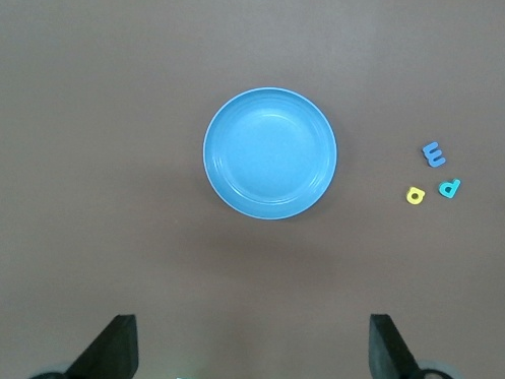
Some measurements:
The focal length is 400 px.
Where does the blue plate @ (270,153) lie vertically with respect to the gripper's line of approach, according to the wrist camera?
That's 5.4 cm up, gripper frame.

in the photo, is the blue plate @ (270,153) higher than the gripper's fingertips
Yes.

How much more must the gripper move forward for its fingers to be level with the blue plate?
I'd say 44.3 cm.

